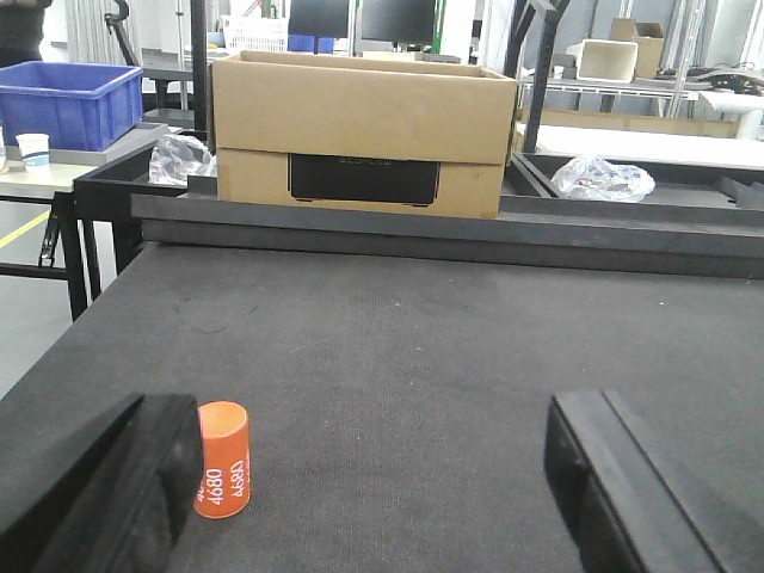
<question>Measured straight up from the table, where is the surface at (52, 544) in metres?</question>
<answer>0.320 metres</answer>
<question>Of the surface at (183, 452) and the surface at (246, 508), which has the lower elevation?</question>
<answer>the surface at (246, 508)</answer>
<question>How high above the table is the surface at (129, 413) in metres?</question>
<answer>0.317 metres</answer>
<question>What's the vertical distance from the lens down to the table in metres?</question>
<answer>0.383 metres</answer>
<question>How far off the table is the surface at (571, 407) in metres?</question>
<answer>0.322 metres</answer>
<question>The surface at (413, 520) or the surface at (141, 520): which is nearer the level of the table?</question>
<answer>the surface at (413, 520)</answer>
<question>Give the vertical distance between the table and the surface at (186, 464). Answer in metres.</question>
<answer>0.311 metres</answer>
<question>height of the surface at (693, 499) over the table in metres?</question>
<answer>0.324 metres</answer>
